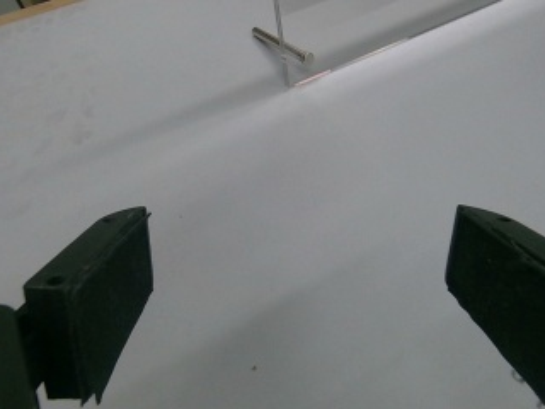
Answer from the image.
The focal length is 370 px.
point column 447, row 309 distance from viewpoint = 14.4 cm
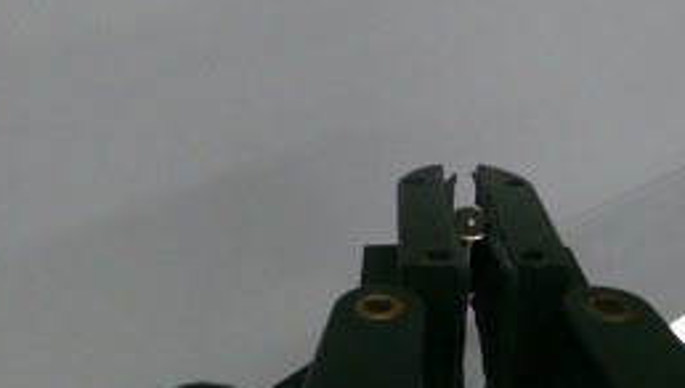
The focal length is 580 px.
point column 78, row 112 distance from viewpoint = 17.4 cm
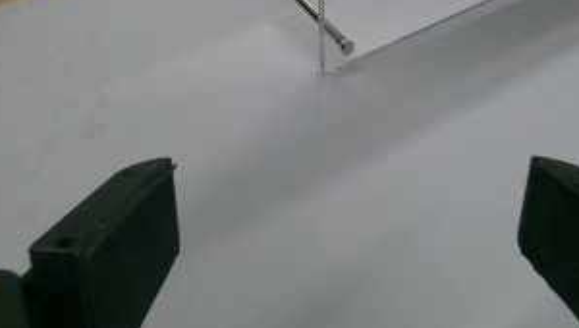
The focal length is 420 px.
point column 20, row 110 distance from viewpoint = 24.4 cm
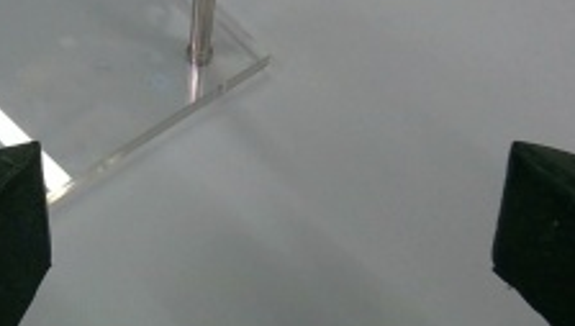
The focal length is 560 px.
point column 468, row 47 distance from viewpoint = 18.3 cm
